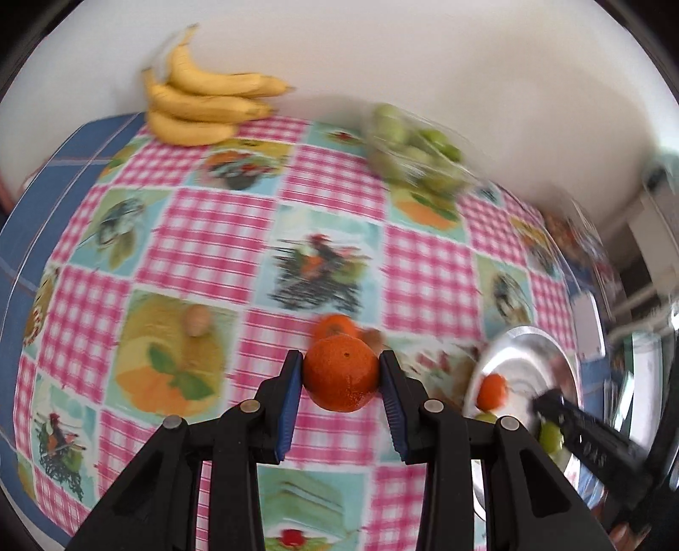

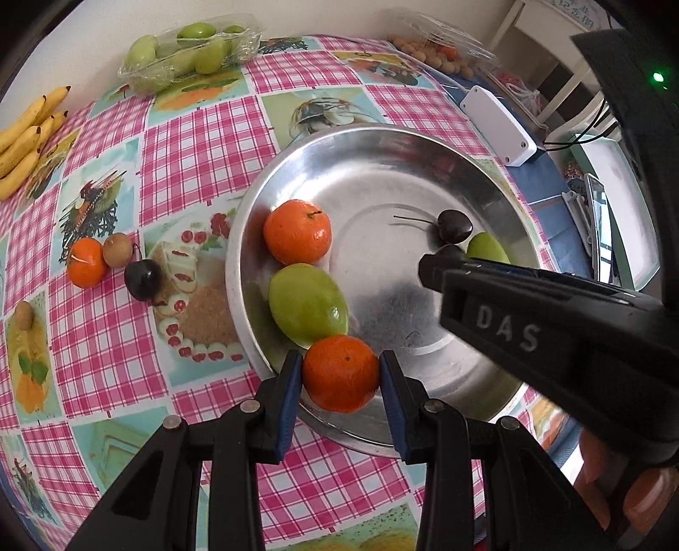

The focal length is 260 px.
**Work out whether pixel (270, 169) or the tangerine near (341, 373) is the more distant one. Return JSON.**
{"estimate": "pixel (270, 169)"}

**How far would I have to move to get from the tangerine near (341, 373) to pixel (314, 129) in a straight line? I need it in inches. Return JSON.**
{"estimate_in": 8.2}

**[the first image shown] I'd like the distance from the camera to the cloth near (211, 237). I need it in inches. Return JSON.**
{"estimate_in": 9.3}

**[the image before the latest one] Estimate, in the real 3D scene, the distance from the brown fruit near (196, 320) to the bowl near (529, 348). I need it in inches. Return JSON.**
{"estimate_in": 14.2}

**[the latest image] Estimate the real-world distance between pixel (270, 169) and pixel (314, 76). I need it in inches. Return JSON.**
{"estimate_in": 7.6}

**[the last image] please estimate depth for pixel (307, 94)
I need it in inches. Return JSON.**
{"estimate_in": 8.5}

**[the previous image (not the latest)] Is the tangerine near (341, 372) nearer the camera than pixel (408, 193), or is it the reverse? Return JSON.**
{"estimate": "tangerine near (341, 372)"}

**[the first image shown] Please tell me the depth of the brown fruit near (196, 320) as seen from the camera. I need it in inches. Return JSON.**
{"estimate_in": 7.2}

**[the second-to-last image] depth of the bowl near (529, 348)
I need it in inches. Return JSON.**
{"estimate_in": 10.1}

